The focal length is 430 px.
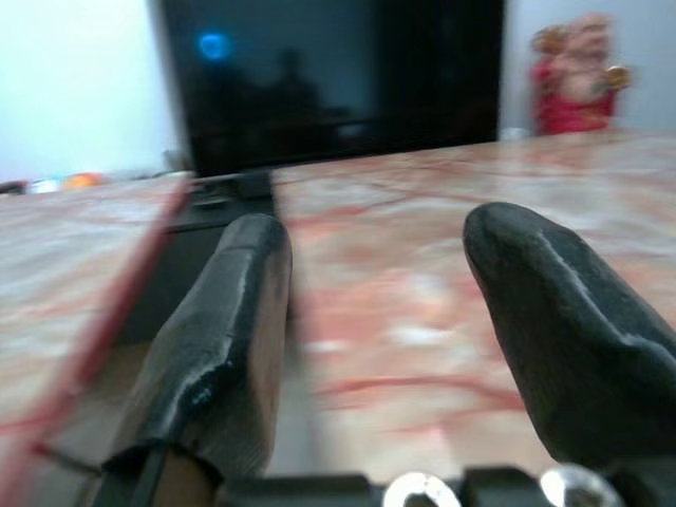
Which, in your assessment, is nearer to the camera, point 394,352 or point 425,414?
point 425,414

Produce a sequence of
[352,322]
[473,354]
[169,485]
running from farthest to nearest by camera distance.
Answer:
[352,322] → [473,354] → [169,485]

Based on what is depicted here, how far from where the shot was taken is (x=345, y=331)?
332mm

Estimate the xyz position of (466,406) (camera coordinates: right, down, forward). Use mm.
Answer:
(74, 88, 242)

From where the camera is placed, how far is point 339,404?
0.252 meters

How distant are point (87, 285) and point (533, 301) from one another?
0.483m

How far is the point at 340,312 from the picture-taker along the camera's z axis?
36.3 cm

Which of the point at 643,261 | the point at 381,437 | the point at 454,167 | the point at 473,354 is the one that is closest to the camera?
the point at 381,437

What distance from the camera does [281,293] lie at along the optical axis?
80 millimetres

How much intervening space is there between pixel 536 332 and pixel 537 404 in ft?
0.045

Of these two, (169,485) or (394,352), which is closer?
(169,485)

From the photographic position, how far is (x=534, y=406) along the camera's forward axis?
0.076 m

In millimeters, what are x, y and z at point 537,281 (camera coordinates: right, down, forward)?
(33, 5, 70)

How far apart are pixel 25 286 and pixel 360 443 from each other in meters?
0.427

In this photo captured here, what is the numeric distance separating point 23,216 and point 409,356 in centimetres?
84.8

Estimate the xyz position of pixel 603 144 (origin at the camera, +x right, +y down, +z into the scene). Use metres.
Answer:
(0.635, -0.259, 1.002)

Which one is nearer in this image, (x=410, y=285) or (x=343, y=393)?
(x=343, y=393)

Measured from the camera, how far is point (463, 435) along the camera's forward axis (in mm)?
222

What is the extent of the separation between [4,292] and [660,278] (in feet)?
2.118

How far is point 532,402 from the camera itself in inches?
3.00

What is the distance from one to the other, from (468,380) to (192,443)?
23.5cm

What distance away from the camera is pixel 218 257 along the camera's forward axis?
0.077m

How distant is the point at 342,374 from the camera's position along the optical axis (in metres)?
0.279
